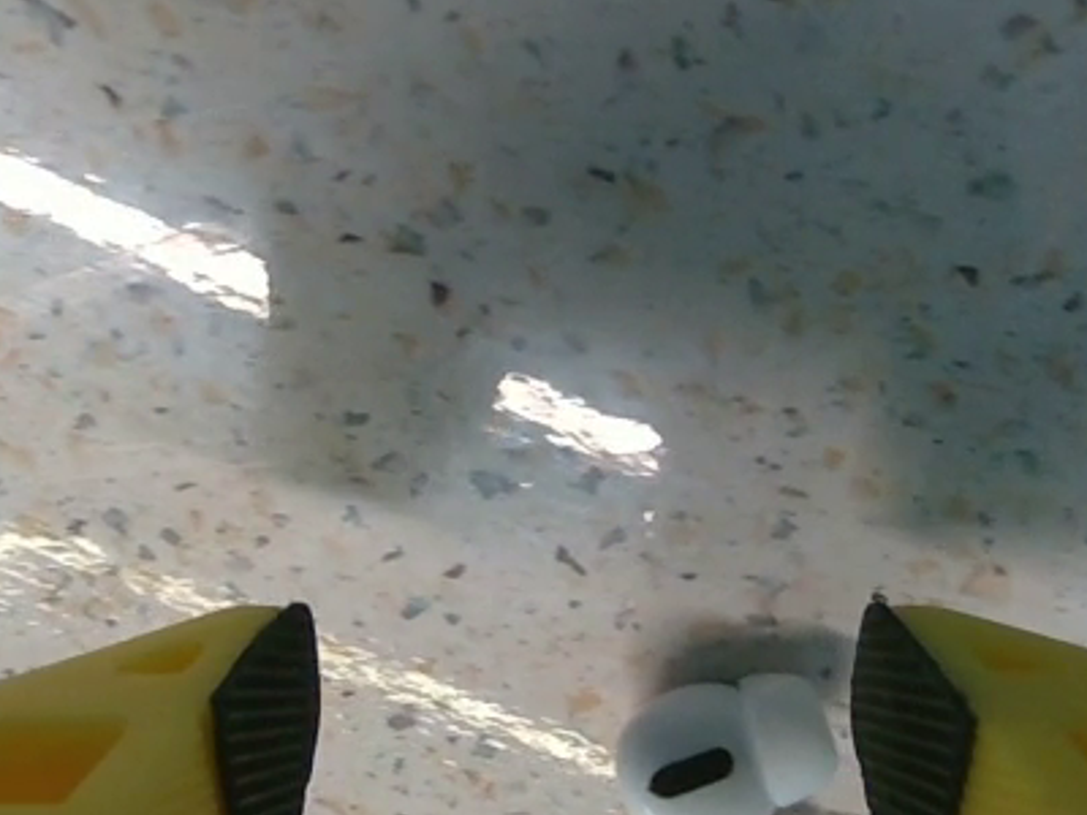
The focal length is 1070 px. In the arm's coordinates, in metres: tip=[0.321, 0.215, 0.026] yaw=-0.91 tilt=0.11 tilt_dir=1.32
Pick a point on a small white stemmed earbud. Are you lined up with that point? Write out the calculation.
Small white stemmed earbud: at (716, 753)
Going straight down, the gripper lands at: (591, 545)
Offset right in the image ≈ 0.013 m
Offset up in the image ≈ -0.015 m
Image right, in the arm's axes = (cos(yaw), sin(yaw)) = (cos(-0.91), sin(-0.91)) = (0.614, -0.790)
Image up, in the arm's axes = (-sin(yaw), cos(yaw)) = (0.790, 0.614)
Move = offset right × image right + offset up × image up = 0.013 × (0.614, -0.790) + (-0.015) × (0.790, 0.614) = (-0.004, -0.019) m
Goal = tip + move = (0.321, 0.215) + (-0.004, -0.019) = (0.317, 0.196) m
Length of the move = √((-0.004)² + (-0.019)²) = 0.019 m
Lined up (within 0.02 m)? 0.019 < 0.02, so yes
